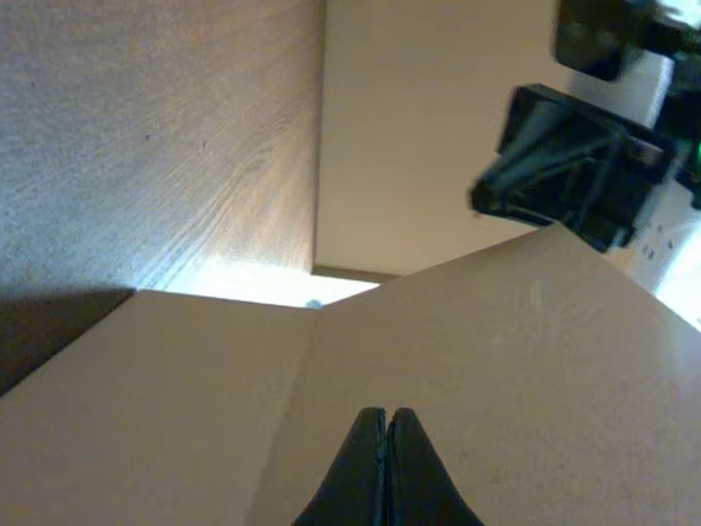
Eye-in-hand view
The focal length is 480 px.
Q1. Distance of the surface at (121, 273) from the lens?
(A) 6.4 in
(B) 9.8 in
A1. B

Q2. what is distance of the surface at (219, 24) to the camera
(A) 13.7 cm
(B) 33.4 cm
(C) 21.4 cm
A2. B

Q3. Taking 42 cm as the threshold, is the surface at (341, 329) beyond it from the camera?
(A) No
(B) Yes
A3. A

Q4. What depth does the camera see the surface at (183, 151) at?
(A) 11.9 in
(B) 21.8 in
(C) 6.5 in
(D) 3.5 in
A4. A

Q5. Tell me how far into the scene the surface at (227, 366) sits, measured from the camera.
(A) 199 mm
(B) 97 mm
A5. A

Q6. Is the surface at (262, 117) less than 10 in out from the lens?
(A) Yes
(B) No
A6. B

